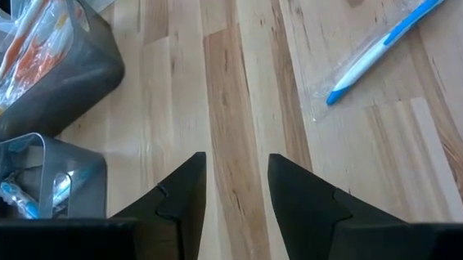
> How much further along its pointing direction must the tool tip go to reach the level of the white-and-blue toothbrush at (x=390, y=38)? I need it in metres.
Looks like 0.125 m.
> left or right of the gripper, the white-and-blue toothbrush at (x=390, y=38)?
Right, no doubt.
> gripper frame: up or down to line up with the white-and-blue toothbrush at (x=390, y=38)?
The gripper should go up.
